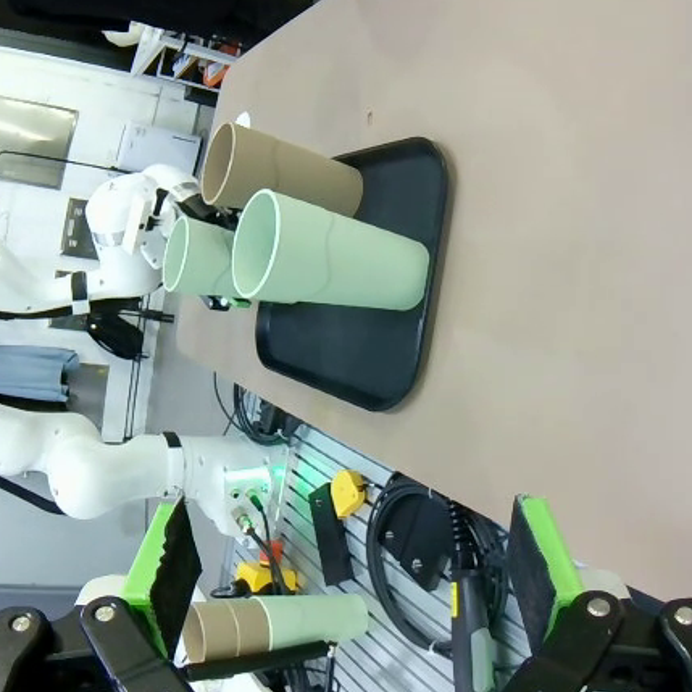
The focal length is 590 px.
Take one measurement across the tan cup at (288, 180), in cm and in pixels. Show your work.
Physical size ≈ 17.1 cm
Opposite edges: (205, 160), (360, 198)
Apparent size = sqrt((360 - 205)^2 + (198 - 160)^2) = 160 px
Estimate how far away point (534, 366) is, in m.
0.41
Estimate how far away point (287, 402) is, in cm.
71.4
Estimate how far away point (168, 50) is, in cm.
318.6
